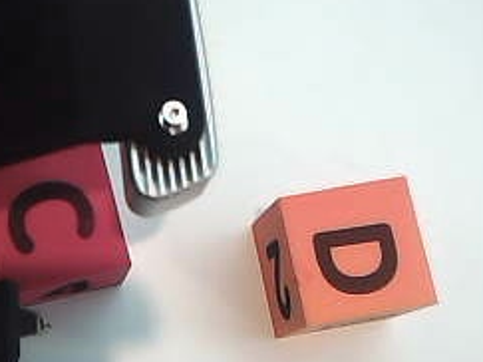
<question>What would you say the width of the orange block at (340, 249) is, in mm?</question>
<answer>63 millimetres</answer>
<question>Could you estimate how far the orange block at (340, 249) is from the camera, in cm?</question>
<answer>34.0 centimetres</answer>
